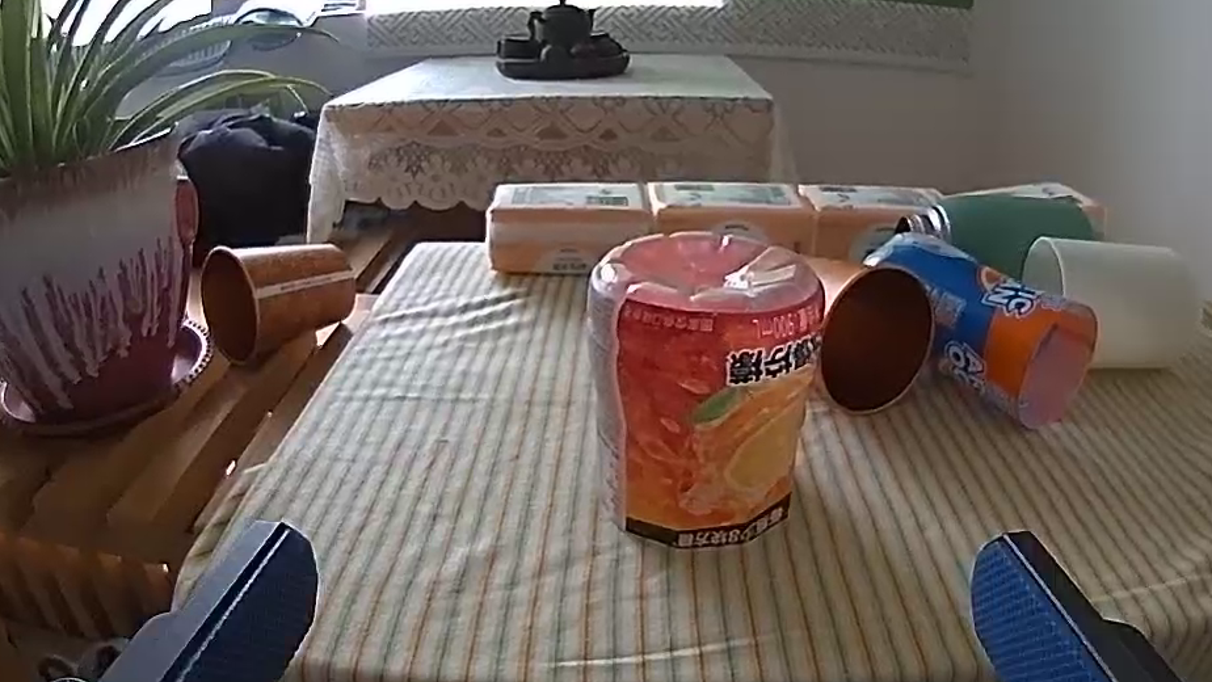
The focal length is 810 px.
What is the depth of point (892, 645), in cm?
23.9
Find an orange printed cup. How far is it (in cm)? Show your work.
Pixel: (708, 394)
Opposite edges: (597, 395), (813, 382)
Size in the image = √((813 − 597)² + (395 − 382)²) = 216 px
Actual size ≈ 7.5 cm
Distance from the camera = focal length × actual size ÷ size in the image = 810 × 7.5 ÷ 216 = 28.1 cm
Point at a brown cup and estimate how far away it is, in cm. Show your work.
Pixel: (879, 337)
Opposite edges: (863, 412), (890, 267)
Size in the image = √((890 − 863)² + (412 − 267)²) = 147 px
Actual size ≈ 7.1 cm
Distance from the camera = focal length × actual size ÷ size in the image = 810 × 7.1 ÷ 147 = 39.1 cm
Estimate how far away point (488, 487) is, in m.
0.320
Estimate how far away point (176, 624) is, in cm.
7.7
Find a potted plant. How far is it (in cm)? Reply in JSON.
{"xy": [51, 252], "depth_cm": 31.0}
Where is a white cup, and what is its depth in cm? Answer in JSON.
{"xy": [1114, 302], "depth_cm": 38.3}
